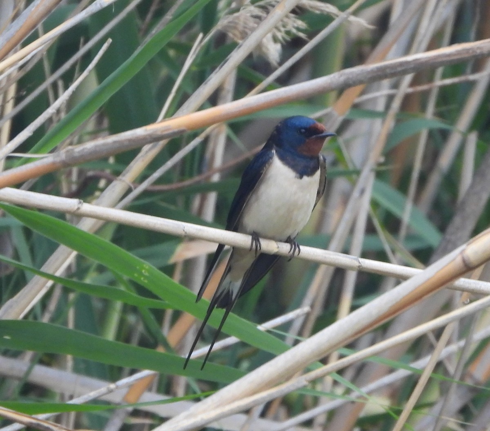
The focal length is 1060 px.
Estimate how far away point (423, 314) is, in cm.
66.5
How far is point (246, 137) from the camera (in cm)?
76.7
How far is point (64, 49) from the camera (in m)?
0.633
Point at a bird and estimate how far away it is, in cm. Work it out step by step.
Position in the image: (268, 210)
Edge pixels: (183, 367), (313, 119)
Span in the image = √((313 − 183)² + (367 − 119)²) = 280 px
True span ≈ 16.0 cm
Distance = focal length × true span ÷ span in the image = 1060 × 16.0 ÷ 280 = 60.6 cm
